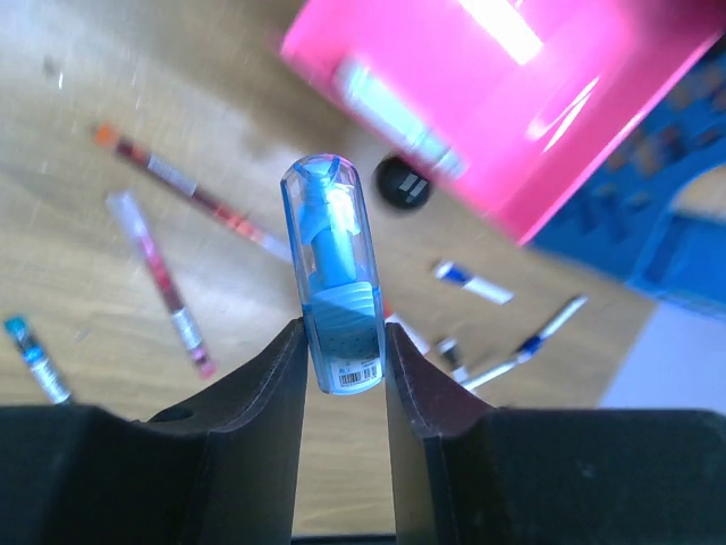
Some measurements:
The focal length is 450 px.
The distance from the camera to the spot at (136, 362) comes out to 302 mm.
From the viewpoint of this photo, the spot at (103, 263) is 270 mm away.
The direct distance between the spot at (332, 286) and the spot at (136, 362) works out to 228 mm.
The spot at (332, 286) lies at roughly 136 mm from the camera.
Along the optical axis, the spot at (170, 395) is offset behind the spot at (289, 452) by 221 mm.
